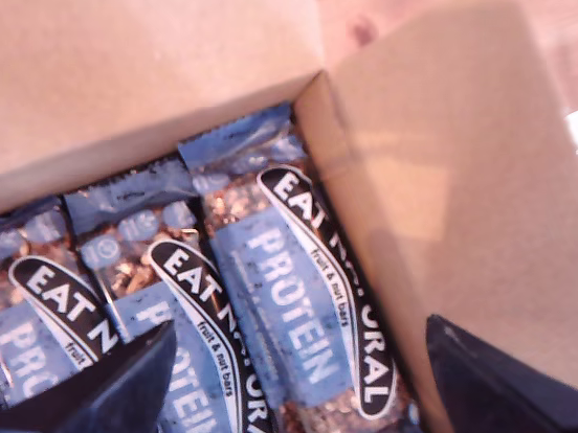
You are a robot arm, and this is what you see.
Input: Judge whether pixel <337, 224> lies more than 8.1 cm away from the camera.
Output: Yes.
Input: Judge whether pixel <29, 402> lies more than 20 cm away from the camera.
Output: No.
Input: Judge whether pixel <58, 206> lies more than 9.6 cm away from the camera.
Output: Yes.
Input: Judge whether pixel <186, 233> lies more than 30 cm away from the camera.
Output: No.
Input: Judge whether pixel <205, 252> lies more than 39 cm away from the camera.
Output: No.
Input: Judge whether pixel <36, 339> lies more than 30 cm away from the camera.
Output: No.
